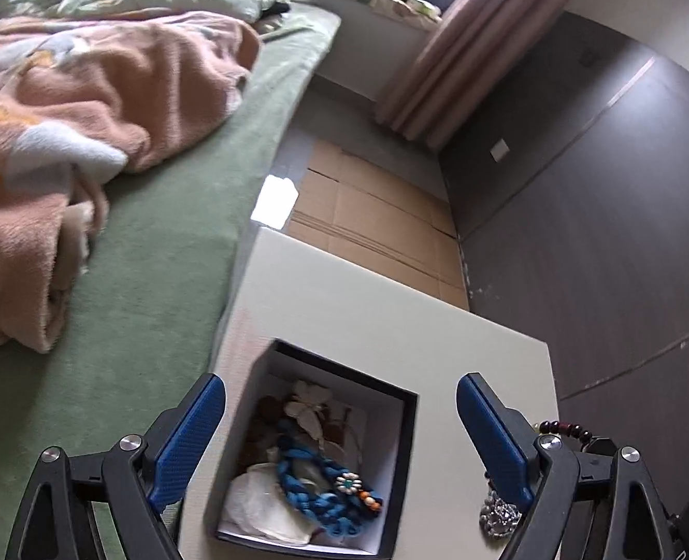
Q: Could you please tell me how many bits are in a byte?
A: Eight bits
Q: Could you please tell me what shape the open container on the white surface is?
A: It is rectangular.
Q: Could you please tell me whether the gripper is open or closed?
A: It is open.
Q: From where the camera sits, does the spot at x=76, y=372 lie nearer than the spot at x=339, y=157? Return JSON.
A: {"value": true}
Q: What's the camera's distance to the green sheet at x=155, y=248 in centimeters? Return JSON.
A: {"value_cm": 21.8}
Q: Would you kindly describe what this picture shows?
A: A gripper is held over a white surface with an open box of small items including a blue braided piece, beside a bed with a green cover and a pinkish-brown blanket, with flattened cardboard on the floor and dark panels on the right.
Q: Estimate, in the real 3D scene, the distance from the green sheet at x=155, y=248 to the spot at x=110, y=357. Give it in centimeters. Return JSON.
A: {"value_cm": 9.3}
